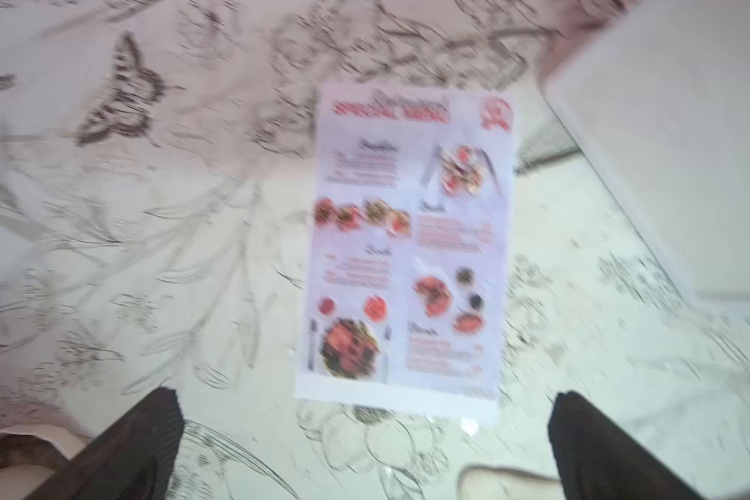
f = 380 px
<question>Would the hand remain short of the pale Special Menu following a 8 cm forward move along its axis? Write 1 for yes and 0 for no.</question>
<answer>1</answer>
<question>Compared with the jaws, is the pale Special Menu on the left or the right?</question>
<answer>right</answer>
